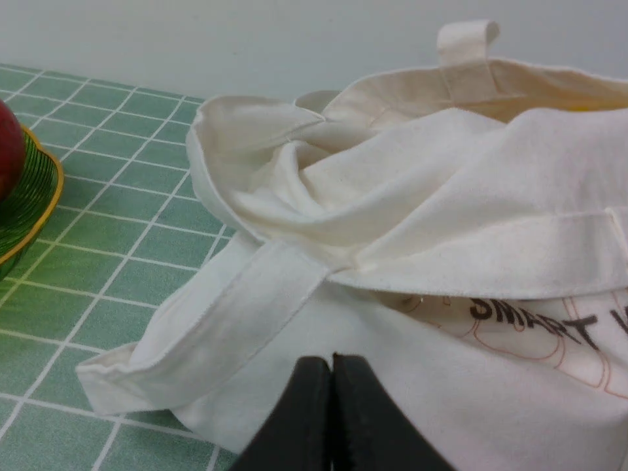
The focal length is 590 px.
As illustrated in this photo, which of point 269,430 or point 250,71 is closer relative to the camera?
point 269,430

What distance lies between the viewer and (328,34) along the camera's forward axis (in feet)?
1.79

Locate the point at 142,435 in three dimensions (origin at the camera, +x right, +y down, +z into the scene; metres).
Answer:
(-0.081, 0.095, 0.280)

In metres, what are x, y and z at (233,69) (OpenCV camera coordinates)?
(-0.079, -0.162, 0.582)

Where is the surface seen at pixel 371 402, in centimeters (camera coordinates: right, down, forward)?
(0.9, 2.7, 9.4)

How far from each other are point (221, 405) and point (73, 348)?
0.11 meters

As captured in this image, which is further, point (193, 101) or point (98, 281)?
point (193, 101)

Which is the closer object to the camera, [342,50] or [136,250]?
[136,250]

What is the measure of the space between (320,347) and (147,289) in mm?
160

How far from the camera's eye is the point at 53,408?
286 millimetres

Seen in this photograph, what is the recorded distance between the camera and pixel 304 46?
55.5 centimetres

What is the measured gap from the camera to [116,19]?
0.57m

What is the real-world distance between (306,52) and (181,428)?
15.15 inches

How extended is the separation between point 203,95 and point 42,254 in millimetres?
280

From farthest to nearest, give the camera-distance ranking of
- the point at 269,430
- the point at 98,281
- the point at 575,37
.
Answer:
the point at 575,37, the point at 98,281, the point at 269,430

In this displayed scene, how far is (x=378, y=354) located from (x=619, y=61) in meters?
0.41

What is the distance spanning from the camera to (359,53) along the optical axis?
0.55m

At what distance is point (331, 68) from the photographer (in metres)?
0.56

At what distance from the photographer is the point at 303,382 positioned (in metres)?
0.10

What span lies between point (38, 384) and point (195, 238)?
0.14 metres

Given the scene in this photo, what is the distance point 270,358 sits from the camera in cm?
24.5

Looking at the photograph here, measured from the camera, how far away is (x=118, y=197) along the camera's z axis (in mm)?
436

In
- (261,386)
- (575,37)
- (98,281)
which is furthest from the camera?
(575,37)
